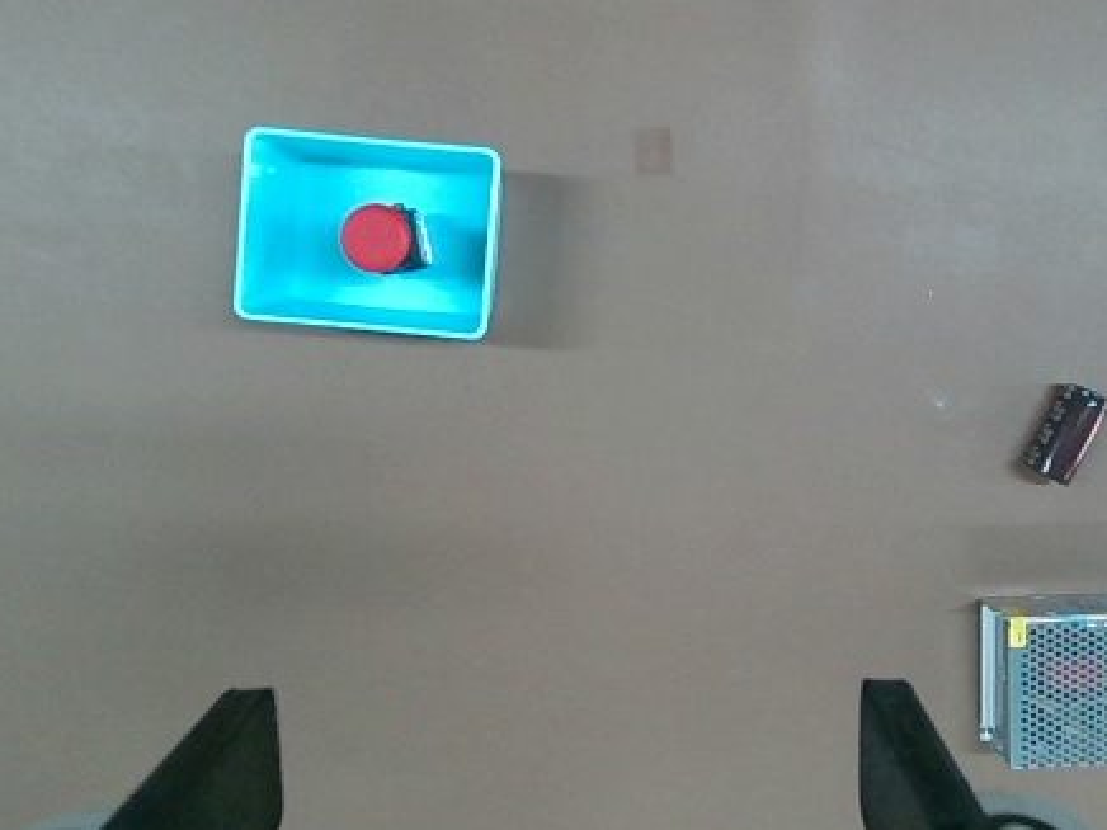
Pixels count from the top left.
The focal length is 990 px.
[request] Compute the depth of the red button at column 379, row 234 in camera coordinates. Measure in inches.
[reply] The camera is 21.5 inches from the red button at column 379, row 234.
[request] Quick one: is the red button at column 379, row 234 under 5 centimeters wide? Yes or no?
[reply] yes
